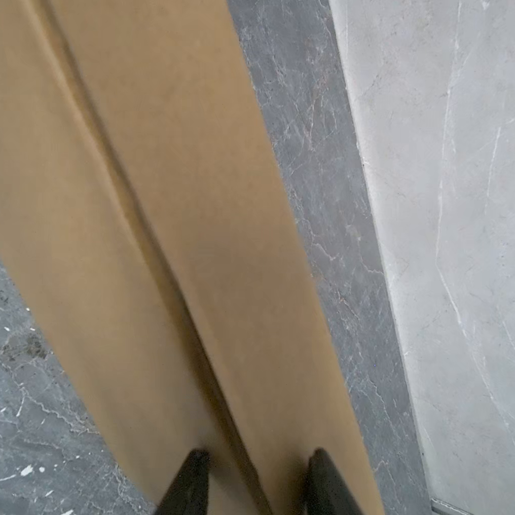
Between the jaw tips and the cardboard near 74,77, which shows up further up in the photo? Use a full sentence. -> The cardboard near 74,77 is further up in the photo.
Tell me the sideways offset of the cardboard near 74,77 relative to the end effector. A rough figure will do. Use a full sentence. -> Compared with the fingertips, the cardboard near 74,77 sits off to the side by 3 cm left.
